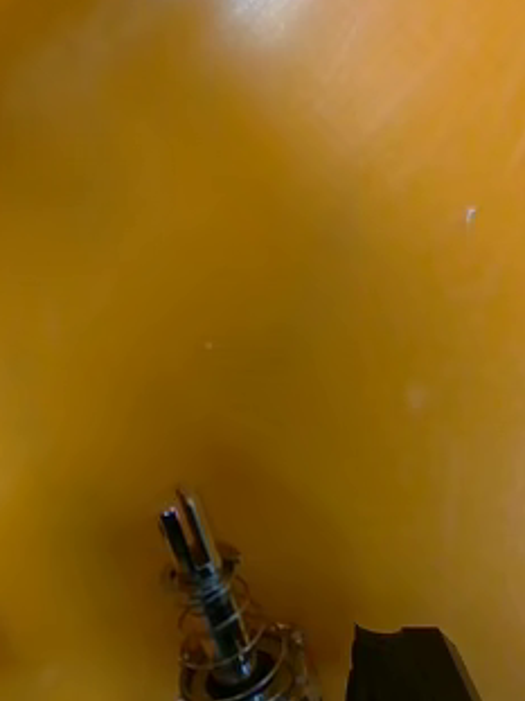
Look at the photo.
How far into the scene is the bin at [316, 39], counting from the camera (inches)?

3.8

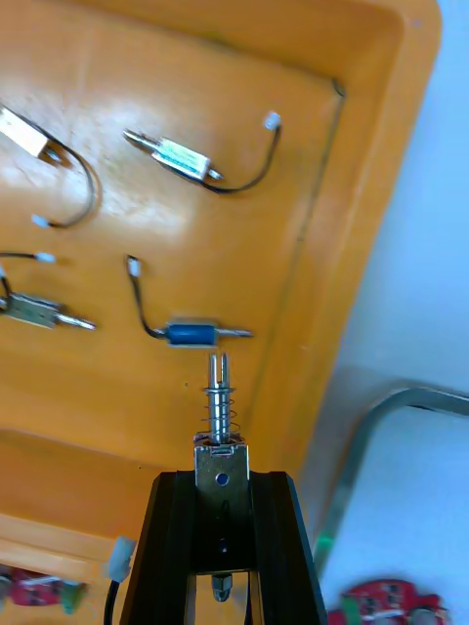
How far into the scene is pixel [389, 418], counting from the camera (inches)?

10.1

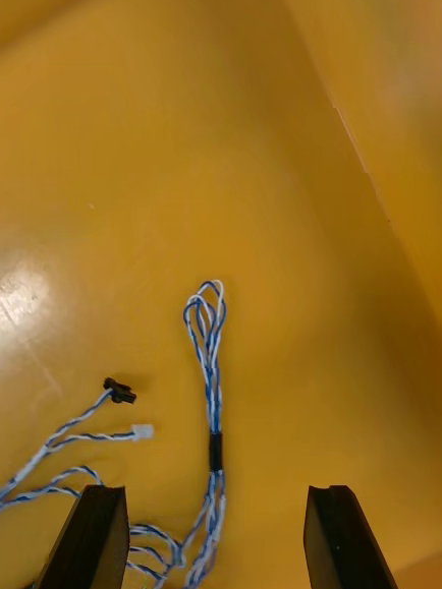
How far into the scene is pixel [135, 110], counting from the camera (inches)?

5.9

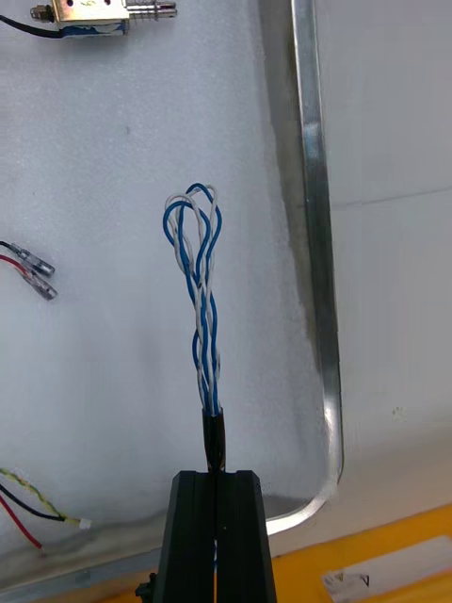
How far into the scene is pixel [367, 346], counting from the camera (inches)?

9.2

